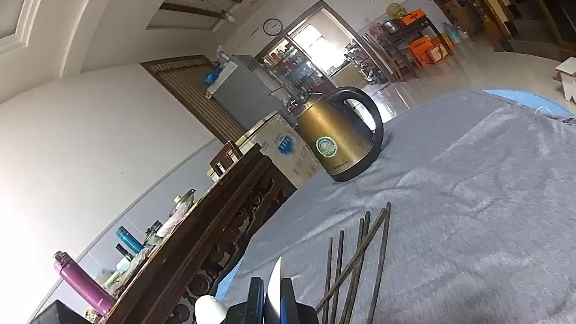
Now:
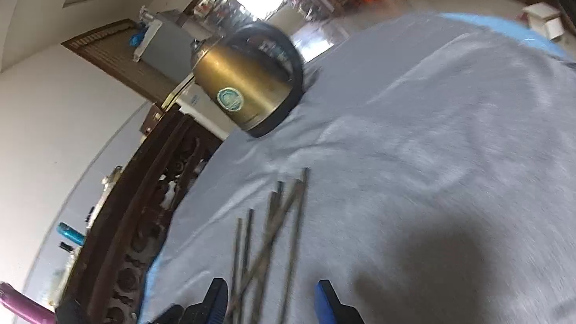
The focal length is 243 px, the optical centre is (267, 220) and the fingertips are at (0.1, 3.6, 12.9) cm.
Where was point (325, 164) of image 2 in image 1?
[404, 200]
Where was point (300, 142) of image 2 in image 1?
[383, 186]
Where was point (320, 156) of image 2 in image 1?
[400, 195]
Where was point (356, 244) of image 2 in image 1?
[429, 245]
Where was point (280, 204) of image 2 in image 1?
[368, 226]
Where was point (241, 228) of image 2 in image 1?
[332, 244]
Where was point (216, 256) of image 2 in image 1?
[308, 265]
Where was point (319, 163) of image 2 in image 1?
[399, 199]
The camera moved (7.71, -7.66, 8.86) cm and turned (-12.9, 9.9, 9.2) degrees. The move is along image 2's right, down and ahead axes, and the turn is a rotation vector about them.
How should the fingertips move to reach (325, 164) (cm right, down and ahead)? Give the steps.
Match in image 1: (404, 200)
Lens distortion: too large to triangulate
Depth by eye ~ 26.5 cm
Right of the camera ~ 6.6 cm
Down from the camera ~ -6.4 cm
Offset = (right, down, depth) - fingertips = (6.6, -6.4, 26.5) - (0.1, 3.6, 12.9) = (6.5, -10.0, 13.6) cm
Between the fingers? no
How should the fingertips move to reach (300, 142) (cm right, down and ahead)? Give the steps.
Match in image 1: (383, 186)
Lens distortion: too large to triangulate
Depth by eye ~ 33.1 cm
Right of the camera ~ 4.7 cm
Down from the camera ~ -11.1 cm
Offset = (right, down, depth) - fingertips = (4.7, -11.1, 33.1) - (0.1, 3.6, 12.9) = (4.6, -14.7, 20.2) cm
Between the fingers? no
